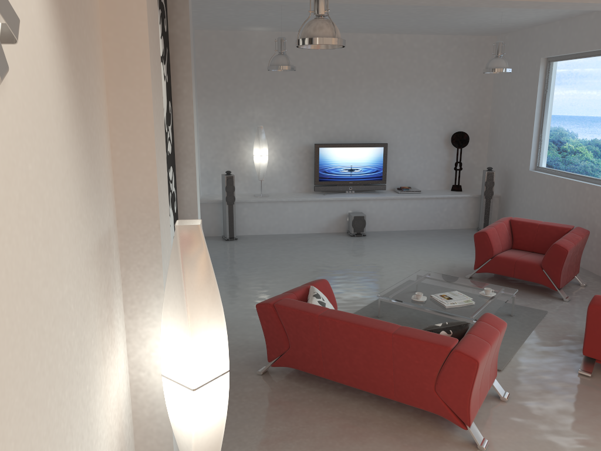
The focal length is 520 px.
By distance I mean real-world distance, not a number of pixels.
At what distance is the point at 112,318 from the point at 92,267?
408mm

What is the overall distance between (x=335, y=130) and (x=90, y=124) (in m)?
7.83

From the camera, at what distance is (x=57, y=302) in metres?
1.62

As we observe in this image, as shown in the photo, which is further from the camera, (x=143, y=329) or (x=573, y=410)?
(x=573, y=410)

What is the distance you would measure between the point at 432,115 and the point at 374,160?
4.75ft

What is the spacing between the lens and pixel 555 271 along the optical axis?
6.19 meters

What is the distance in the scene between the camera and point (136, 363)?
8.68 feet

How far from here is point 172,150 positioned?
499 centimetres

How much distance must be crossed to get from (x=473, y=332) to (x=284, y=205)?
5827 millimetres

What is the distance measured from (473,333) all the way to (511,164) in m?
6.40

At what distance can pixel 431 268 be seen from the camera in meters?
7.40

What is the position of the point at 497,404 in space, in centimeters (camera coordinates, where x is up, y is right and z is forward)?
(-140, 155, 407)

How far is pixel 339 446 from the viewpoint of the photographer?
3.57 meters

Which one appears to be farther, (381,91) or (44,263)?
(381,91)

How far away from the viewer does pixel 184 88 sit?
5033mm

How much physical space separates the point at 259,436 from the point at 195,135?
116 inches

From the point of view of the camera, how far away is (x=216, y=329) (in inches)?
93.2

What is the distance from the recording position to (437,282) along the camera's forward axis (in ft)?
19.5

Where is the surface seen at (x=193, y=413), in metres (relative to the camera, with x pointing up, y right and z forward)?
(-0.84, -0.48, 2.34)

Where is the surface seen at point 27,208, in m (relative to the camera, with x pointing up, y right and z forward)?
(0.05, -0.73, 1.40)

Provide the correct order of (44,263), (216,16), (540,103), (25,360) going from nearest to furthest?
(25,360) < (44,263) < (216,16) < (540,103)

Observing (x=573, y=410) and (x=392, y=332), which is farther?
(x=573, y=410)

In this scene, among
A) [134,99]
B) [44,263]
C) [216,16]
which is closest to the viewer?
[44,263]
